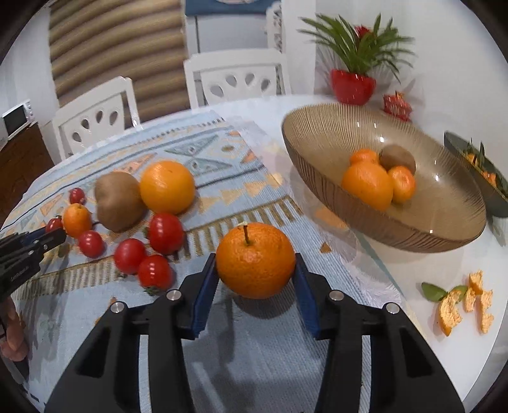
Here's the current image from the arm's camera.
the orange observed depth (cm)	9.7
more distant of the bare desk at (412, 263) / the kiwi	kiwi
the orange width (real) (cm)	4.5
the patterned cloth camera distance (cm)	10.4
